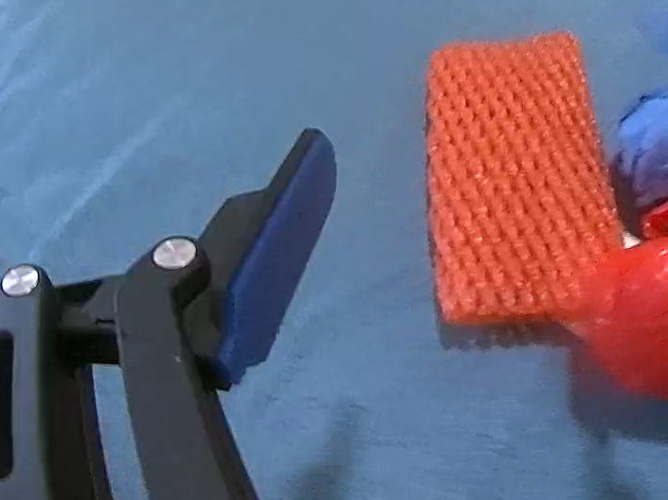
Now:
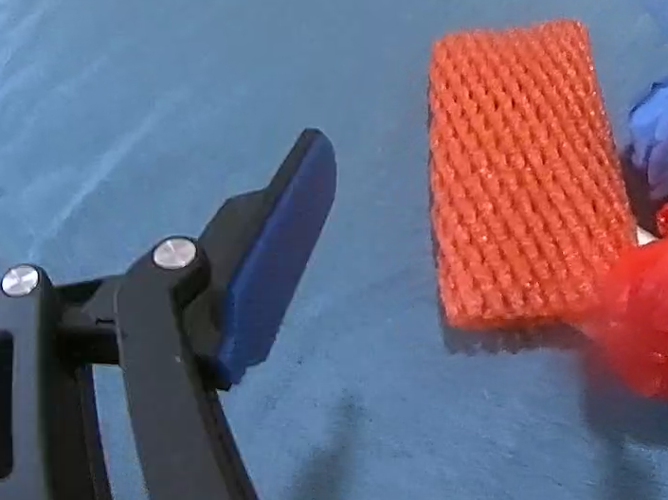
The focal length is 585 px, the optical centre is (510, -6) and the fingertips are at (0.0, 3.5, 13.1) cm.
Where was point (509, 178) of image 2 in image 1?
[503, 183]
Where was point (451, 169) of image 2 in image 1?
[448, 173]
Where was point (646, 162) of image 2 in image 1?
[633, 170]
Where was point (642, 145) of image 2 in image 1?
[630, 154]
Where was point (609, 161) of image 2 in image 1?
[598, 168]
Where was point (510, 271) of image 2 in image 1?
[503, 271]
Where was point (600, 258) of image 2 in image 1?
[588, 260]
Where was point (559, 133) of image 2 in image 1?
[551, 141]
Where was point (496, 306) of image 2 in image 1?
[489, 303]
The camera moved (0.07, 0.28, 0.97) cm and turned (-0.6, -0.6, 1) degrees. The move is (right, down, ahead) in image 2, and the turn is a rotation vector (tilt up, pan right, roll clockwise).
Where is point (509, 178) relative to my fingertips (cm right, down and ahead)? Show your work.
In image 1: (503, 183)
Lens distortion: small
With the camera's turn undone = (503, 183) rotated by (0.6, 0.6, -1) degrees = (512, 176)
Parallax in x = 512 - 509 = 3 px, too small to triangulate
Estimated depth ≈ 20.0 cm
Right of the camera ≈ 0.0 cm
Down from the camera ≈ 6.5 cm
From the fingertips = (right, down, depth) - fingertips = (0.0, 6.5, 20.0) - (0.0, 3.5, 13.1) = (0.0, 3.0, 6.9) cm
Between the fingers? no
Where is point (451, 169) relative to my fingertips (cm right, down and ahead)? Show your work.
In image 1: (448, 173)
Lens distortion: small
With the camera's turn undone = (448, 173) rotated by (0.6, 0.6, -1) degrees = (457, 167)
Parallax in x = 457 - 451 = 6 px, too small to triangulate
Estimated depth ≈ 20.6 cm
Right of the camera ≈ -2.1 cm
Down from the camera ≈ 6.4 cm
From the fingertips = (right, down, depth) - fingertips = (-2.1, 6.4, 20.6) - (0.0, 3.5, 13.1) = (-2.1, 2.9, 7.5) cm
Between the fingers? no
